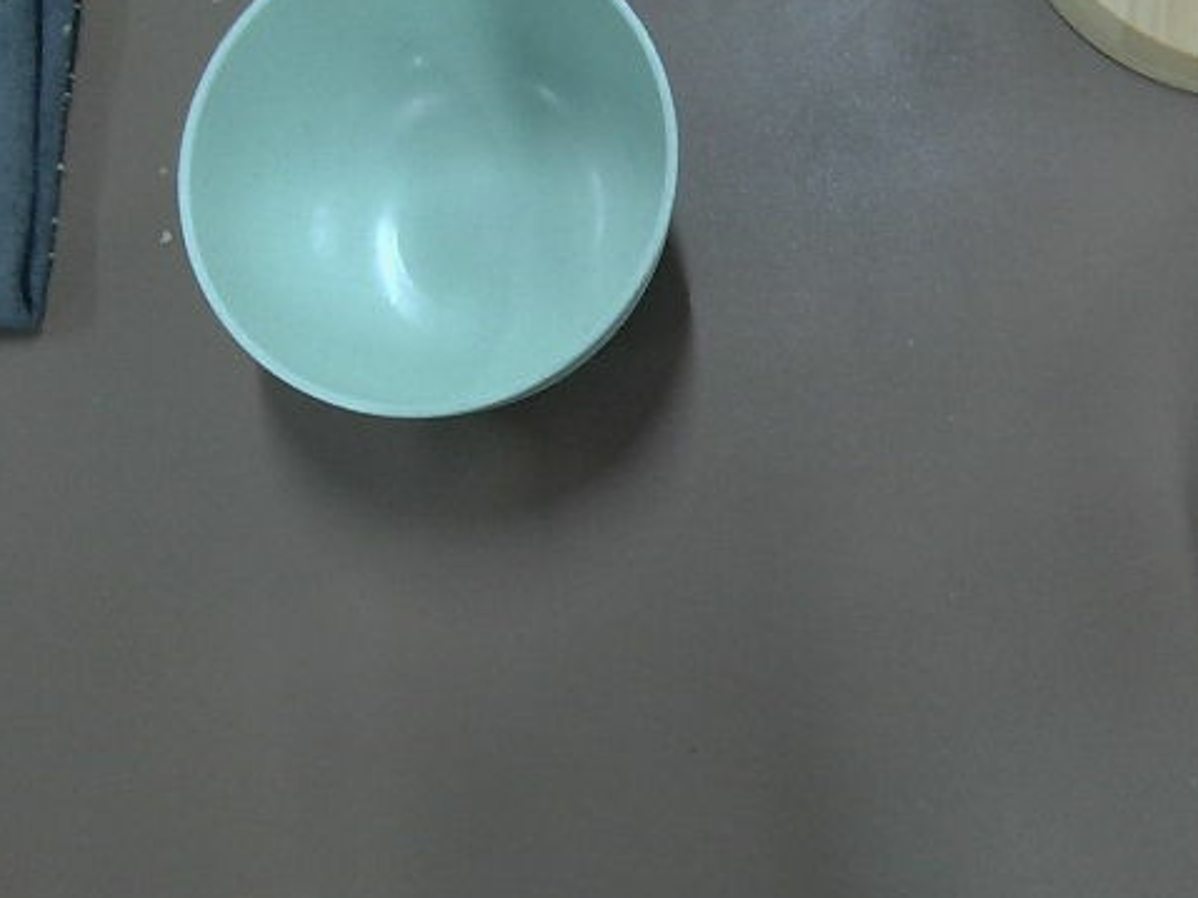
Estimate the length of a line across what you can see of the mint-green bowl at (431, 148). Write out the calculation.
Real size ≈ 13.4 cm
Opposite edges: (181, 168), (676, 168)
Size in pixels = 676 − 181 = 495 px
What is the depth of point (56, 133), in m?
0.372
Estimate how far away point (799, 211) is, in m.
0.347
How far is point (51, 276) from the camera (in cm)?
37.1
